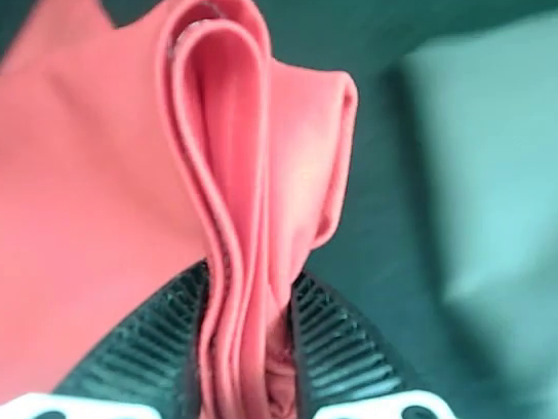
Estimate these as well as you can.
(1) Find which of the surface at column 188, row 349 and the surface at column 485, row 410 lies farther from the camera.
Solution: The surface at column 485, row 410.
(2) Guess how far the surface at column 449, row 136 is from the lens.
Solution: Approximately 180mm.
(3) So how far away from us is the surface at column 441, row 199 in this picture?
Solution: Approximately 184mm.
